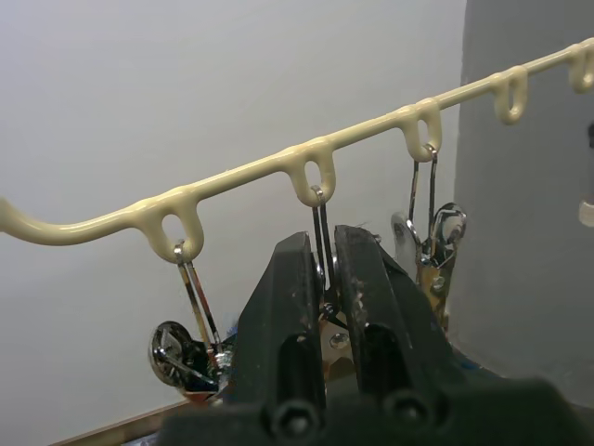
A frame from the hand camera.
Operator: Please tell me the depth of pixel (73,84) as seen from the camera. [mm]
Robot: 594mm
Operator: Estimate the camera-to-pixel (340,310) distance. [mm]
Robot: 99mm
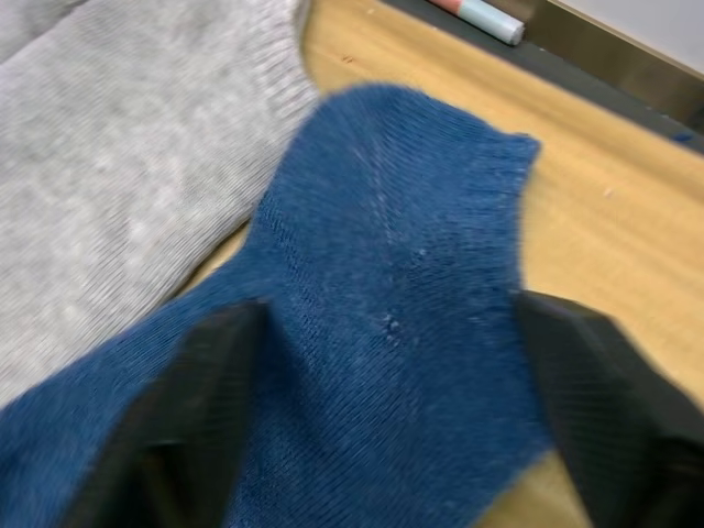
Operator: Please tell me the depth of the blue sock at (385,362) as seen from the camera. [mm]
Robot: 98mm
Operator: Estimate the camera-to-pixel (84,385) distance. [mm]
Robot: 98mm
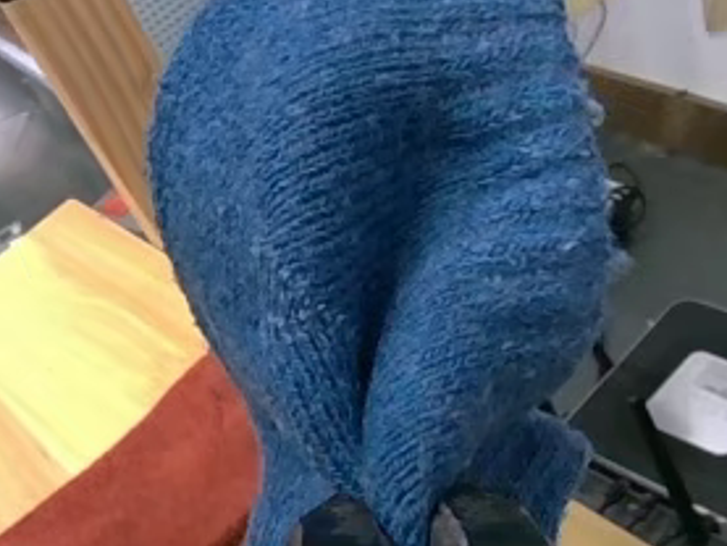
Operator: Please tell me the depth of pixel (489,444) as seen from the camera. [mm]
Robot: 98mm
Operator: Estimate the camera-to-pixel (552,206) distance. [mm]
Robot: 103mm
